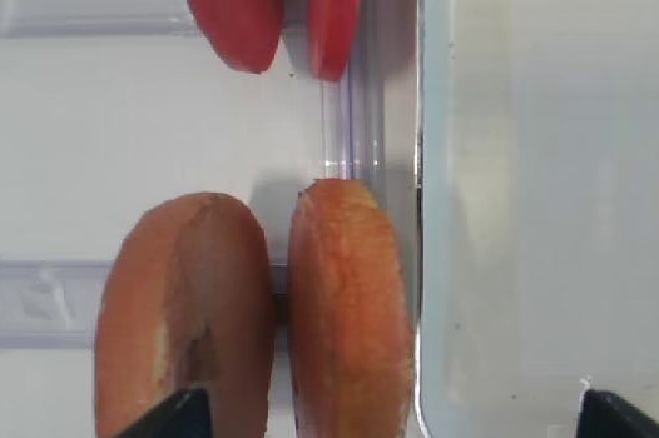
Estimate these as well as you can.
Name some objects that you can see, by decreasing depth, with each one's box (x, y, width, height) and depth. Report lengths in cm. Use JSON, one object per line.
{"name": "red plastic object", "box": [188, 0, 96, 73], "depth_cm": 16.2}
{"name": "red plastic object", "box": [308, 0, 52, 81], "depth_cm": 14.4}

